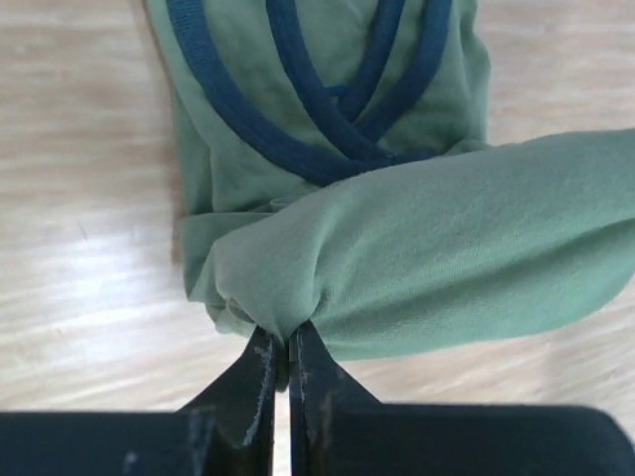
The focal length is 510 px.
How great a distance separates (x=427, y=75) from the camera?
284 mm

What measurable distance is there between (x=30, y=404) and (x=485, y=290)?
0.23 metres

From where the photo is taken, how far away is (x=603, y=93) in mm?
378

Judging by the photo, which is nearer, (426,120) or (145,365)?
(145,365)

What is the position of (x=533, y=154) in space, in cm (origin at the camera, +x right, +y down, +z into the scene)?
(6.9, -2.7, 16.6)

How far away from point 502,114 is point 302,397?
303 millimetres

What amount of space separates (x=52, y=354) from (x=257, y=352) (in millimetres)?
186

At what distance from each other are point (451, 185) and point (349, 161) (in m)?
0.12

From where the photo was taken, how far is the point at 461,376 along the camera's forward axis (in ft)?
1.30

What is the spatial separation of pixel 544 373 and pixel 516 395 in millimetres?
33

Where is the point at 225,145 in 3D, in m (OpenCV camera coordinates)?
(-0.045, -0.045, 0.248)

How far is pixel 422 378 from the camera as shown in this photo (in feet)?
1.23

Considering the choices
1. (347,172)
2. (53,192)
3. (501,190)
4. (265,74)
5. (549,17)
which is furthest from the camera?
(549,17)

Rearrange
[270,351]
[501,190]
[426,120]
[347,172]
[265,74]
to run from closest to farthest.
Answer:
1. [270,351]
2. [501,190]
3. [265,74]
4. [347,172]
5. [426,120]

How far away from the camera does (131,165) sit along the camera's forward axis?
240mm

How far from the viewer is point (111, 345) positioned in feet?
0.85

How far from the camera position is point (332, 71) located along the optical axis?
268 millimetres

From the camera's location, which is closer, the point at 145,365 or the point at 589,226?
the point at 589,226

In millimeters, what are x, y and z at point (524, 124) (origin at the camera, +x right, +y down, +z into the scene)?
(140, -77, 351)

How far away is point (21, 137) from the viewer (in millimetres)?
216

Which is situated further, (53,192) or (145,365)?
(145,365)

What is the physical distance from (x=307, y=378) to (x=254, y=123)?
17.8 centimetres

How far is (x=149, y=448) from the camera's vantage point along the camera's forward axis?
0.102ft
